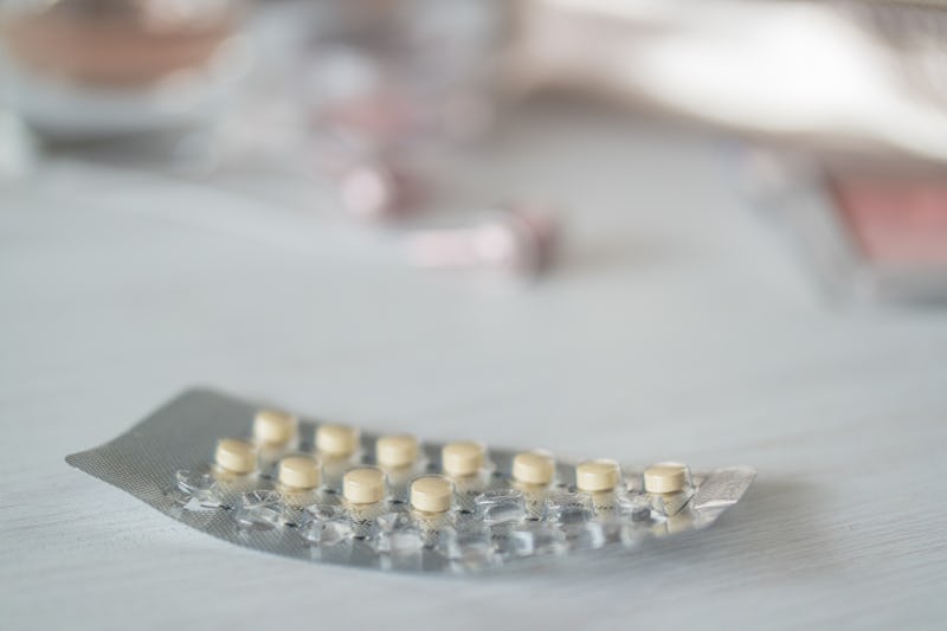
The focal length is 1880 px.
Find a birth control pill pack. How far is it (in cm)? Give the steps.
Location: (393, 489)
Endpoints: (66, 461), (734, 503)
Size in the image = √((734 - 66)² + (503 - 461)²) = 669 px
Actual size ≈ 9.8 cm
Distance from the camera = focal length · actual size / size in the image = 1880 · 9.8 / 669 = 27.5 cm
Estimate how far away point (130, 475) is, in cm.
28.0
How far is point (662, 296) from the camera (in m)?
0.371
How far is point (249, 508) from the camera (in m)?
0.273
